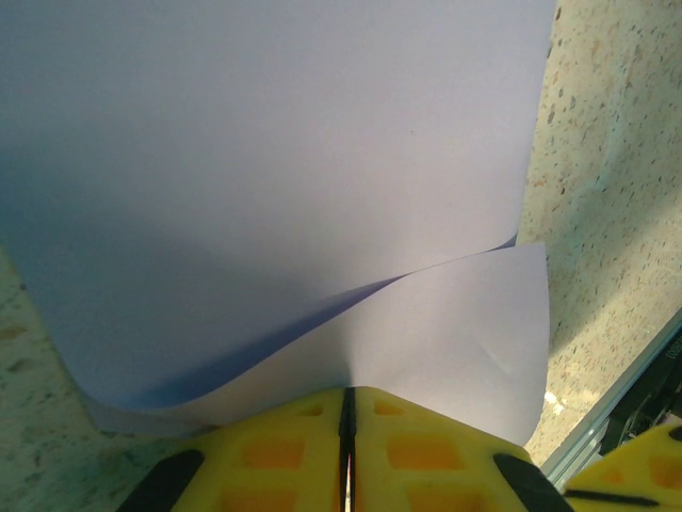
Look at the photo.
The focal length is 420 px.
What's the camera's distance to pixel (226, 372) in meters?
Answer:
about 0.070 m
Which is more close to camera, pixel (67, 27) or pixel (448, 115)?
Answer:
pixel (67, 27)
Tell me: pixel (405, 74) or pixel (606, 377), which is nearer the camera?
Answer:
pixel (405, 74)
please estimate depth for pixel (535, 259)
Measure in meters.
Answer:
about 0.126 m
